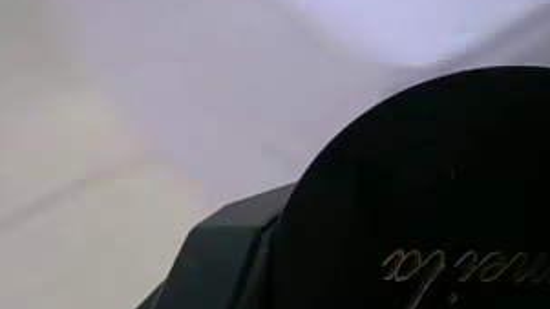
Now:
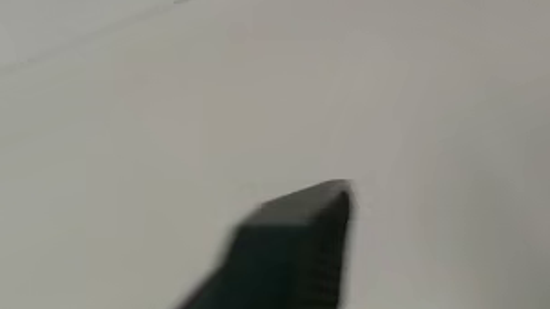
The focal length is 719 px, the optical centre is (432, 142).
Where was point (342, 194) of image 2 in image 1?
on the gripper
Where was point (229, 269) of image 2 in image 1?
on the gripper
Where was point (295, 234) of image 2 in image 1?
on the gripper
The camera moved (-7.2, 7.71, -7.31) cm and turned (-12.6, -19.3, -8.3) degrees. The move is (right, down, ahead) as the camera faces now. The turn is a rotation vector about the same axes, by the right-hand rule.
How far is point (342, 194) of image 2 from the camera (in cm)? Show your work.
Match in image 1: it moves with the camera, so can't triangulate
Estimated depth: about 9.1 cm
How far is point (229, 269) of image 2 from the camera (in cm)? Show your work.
Match in image 1: it moves with the camera, so can't triangulate
Estimated depth: about 6.9 cm
